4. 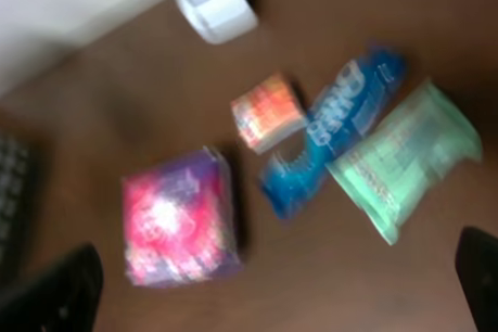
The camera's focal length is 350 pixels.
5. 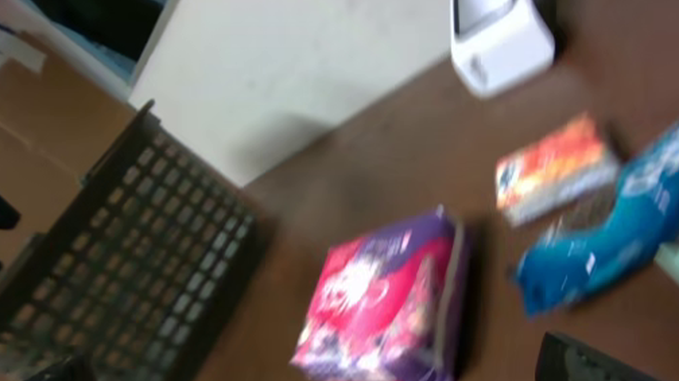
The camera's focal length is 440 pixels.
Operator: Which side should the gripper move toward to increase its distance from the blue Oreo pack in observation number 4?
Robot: Left
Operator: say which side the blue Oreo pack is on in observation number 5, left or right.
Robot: Right
